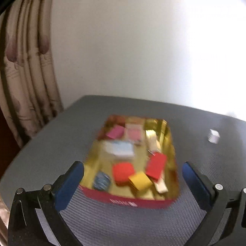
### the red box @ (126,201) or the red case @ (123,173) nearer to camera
the red box

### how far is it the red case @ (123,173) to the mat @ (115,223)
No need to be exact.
4 inches

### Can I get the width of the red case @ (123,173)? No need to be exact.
2 inches

